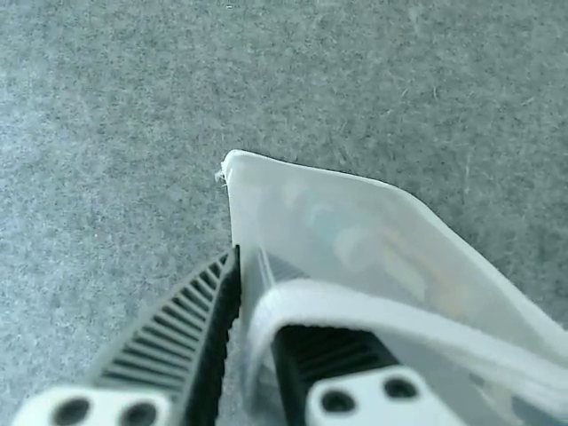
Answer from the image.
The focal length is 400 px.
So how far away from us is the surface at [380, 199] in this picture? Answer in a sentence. The surface at [380, 199] is at a depth of 268 mm.
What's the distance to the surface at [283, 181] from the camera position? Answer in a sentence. The camera is separated from the surface at [283, 181] by 262 mm.
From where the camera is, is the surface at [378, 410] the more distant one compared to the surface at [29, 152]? nope
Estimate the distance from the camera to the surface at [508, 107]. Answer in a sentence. The distance between the lens and the surface at [508, 107] is 293 mm.
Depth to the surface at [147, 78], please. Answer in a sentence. In this image, the depth of the surface at [147, 78] is roughly 285 mm.
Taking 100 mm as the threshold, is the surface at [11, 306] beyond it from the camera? yep
